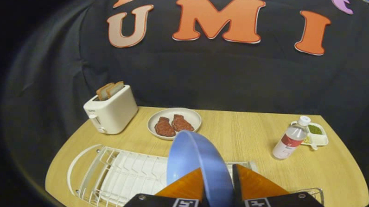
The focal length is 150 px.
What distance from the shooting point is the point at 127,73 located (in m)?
0.682

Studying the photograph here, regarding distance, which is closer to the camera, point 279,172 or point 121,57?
point 279,172

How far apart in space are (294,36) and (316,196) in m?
0.615

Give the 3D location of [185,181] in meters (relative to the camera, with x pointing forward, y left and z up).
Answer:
(0.099, 0.002, -0.066)

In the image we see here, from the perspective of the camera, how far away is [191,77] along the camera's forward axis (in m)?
0.608

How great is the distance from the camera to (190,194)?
0.260ft

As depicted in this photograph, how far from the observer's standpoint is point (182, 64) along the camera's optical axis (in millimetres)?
588

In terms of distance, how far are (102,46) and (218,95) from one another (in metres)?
0.647

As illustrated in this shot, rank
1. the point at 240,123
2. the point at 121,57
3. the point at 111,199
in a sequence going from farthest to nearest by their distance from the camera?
the point at 121,57 > the point at 240,123 > the point at 111,199

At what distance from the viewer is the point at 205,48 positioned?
526mm

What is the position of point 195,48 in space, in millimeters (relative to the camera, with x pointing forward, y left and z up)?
(537, -32, 236)

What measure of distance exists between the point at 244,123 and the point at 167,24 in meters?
0.527

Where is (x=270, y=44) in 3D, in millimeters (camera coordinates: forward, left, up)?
(444, -292, 254)

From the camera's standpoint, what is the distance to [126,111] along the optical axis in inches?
22.33

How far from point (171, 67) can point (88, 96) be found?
0.618 metres

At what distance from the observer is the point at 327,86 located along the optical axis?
441mm

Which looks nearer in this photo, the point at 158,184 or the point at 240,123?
the point at 158,184

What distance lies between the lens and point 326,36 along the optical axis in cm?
33.2

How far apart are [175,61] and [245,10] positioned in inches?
13.74

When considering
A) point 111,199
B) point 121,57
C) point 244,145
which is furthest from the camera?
point 121,57

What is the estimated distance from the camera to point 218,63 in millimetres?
543

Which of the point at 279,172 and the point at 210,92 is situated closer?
the point at 279,172

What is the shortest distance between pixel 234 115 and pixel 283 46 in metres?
0.367
